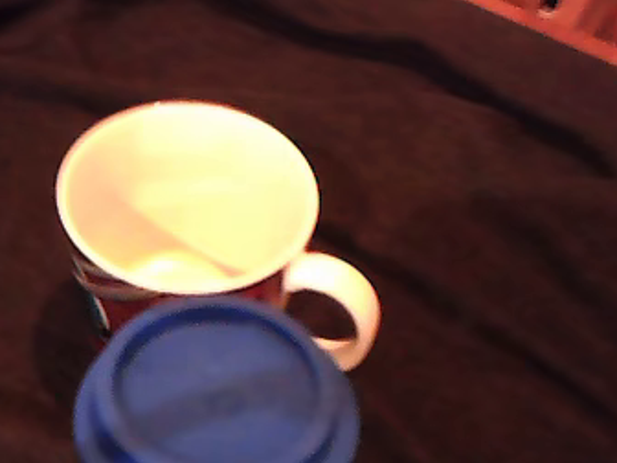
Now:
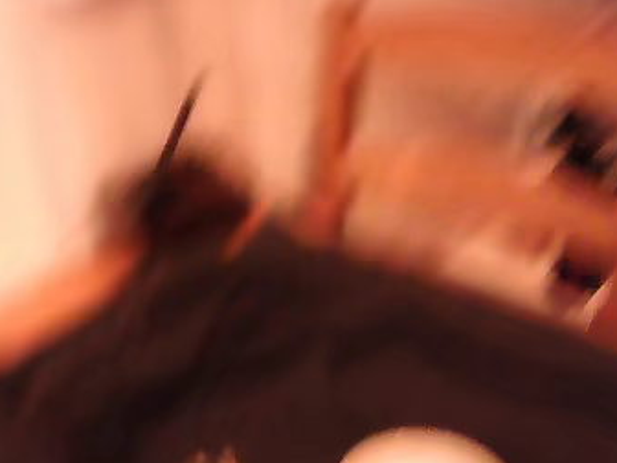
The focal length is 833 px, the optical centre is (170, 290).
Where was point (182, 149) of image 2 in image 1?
out of view
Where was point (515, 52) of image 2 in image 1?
out of view
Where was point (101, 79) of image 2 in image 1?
out of view
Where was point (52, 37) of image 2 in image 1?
out of view
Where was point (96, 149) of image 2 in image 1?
out of view
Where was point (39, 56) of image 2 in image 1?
out of view
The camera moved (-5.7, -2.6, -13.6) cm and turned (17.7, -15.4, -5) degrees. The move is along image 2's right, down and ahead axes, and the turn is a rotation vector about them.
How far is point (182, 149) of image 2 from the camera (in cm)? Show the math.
Match in image 1: out of view, so can't triangulate
Depth by eye ≈ 88.8 cm
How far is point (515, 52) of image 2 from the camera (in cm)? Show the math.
Match in image 1: out of view, so can't triangulate
Depth by eye ≈ 66.5 cm
